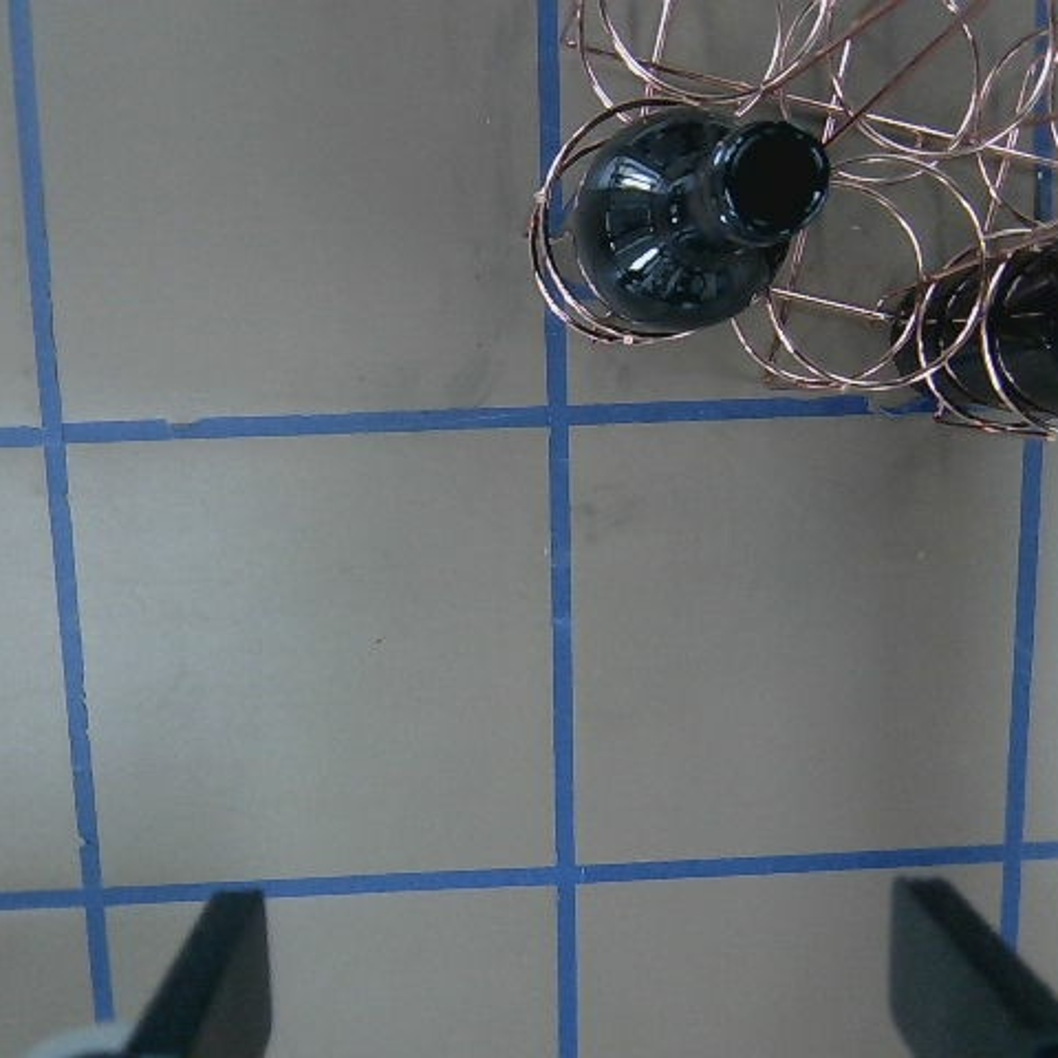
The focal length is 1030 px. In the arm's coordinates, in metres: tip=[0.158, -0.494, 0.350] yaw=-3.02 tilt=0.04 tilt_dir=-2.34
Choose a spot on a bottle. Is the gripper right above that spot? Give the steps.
Bottle: at (679, 254)
Spot straight below the gripper: (498, 586)
Gap right in the picture ≈ 0.053 m
Gap up in the picture ≈ 0.128 m
Picture right, in the arm's axes = (cos(yaw), sin(yaw)) = (cos(-3.02), sin(-3.02)) = (-0.993, -0.121)
Picture up, in the arm's axes = (-sin(yaw), cos(yaw)) = (0.121, -0.993)
Move = gap right · picture right + gap up · picture up = 0.053 · (-0.993, -0.121) + 0.128 · (0.121, -0.993) = (-0.037, -0.134) m
Goal = tip + move = (0.158, -0.494) + (-0.037, -0.134) = (0.121, -0.628) m
Length of the move = √((-0.037)² + (-0.134)²) = 0.139 m
Lined up (within 0.02 m)? 0.139 ≥ 0.02, so no
